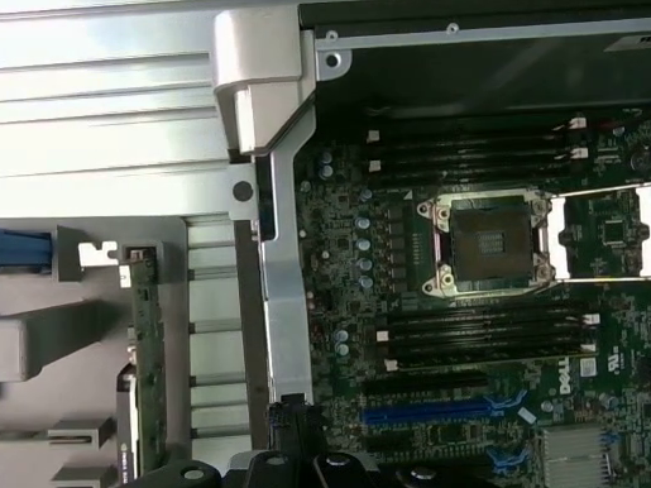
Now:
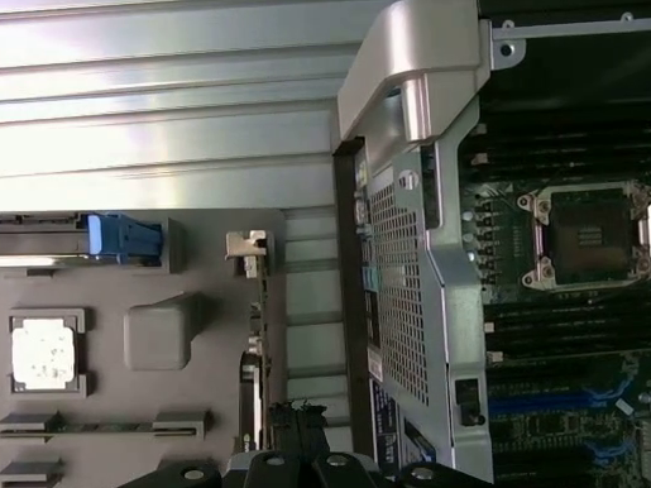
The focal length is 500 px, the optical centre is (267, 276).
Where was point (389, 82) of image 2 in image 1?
[222, 93]
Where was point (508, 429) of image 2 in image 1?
[409, 438]
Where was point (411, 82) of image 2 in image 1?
[240, 94]
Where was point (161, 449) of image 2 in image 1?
[61, 457]
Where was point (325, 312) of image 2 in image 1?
[229, 320]
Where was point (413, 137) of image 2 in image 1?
[245, 148]
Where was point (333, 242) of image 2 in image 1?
[233, 249]
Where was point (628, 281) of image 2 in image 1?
[529, 289]
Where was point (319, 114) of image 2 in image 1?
[220, 121]
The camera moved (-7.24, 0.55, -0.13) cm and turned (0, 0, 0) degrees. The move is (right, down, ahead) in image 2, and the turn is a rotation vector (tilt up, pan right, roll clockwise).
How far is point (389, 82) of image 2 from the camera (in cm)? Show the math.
In image 1: (222, 93)
Lens distortion: small
Corrected for the turn = (222, 93) rotated by (0, 0, 0) degrees = (222, 93)
Disparity in x = 222 - 389 = -167 px
Pixels from centre = 222 - 267 = -45 px
Depth = (focal length * move right - pixels from centre * move ahead) / disparity = (500 * (-7.24) - (-45) * (-0.13)) / (-167) = (-3620 - 5.85) / (-167) = -3625.85 / (-167) = 21.7 cm
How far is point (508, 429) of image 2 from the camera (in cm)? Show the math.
In image 1: (409, 438)
Lens distortion: small
Corrected for the turn = (409, 438) rotated by (0, 0, 0) degrees = (409, 438)
Disparity in x = 409 - 508 = -99 px
Pixels from centre = 409 - 267 = 142 px
Depth = (focal length * move right - pixels from centre * move ahead) / disparity = (500 * (-7.24) - 142 * (-0.13)) / (-99) = (-3620 - (-18.46)) / (-99) = -3601.54 / (-99) = 36.4 cm
